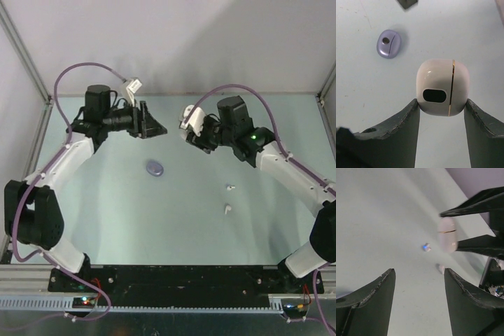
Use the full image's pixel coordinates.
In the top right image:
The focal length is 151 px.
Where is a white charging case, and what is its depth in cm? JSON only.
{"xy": [442, 91], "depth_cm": 12.0}
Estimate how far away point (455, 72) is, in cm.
11.6
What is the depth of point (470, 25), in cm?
43.7
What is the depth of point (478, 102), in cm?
42.2
